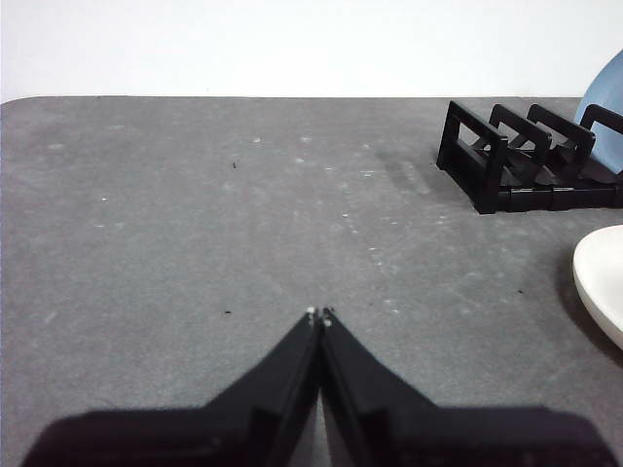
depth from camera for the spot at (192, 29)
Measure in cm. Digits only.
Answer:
66.8
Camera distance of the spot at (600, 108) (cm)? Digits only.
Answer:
49.7
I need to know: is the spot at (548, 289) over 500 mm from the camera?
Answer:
no
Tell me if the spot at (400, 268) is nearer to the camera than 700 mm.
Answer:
yes
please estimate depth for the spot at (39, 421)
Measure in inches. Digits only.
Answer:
9.0
